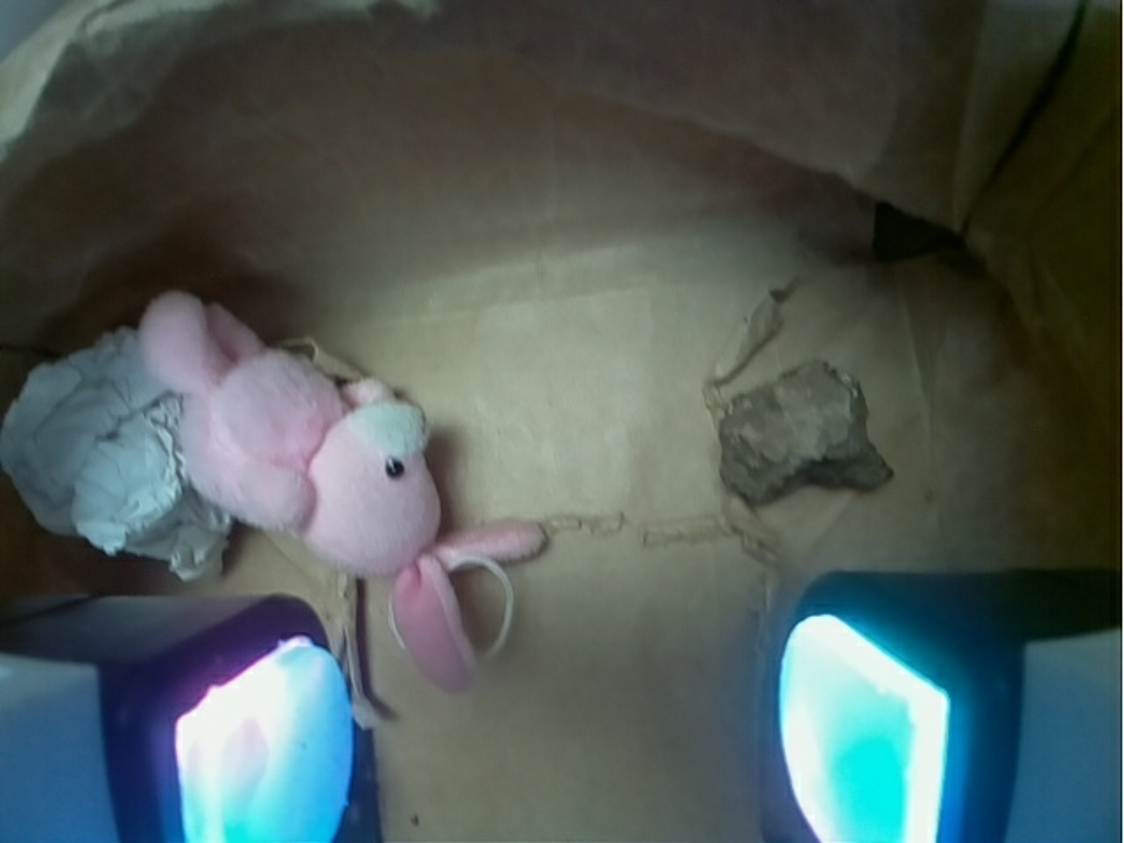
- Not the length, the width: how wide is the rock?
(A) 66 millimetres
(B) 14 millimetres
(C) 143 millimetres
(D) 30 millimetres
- D
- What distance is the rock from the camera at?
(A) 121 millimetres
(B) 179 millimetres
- A
